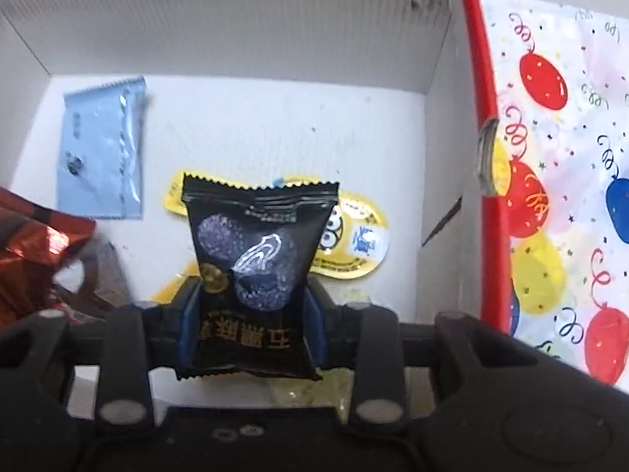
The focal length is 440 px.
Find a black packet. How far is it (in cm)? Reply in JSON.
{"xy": [255, 239], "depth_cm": 13.6}
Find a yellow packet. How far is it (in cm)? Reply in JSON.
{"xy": [355, 239], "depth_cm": 22.1}
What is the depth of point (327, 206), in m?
0.14
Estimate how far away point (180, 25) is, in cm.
24.5
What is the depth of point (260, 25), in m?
0.23
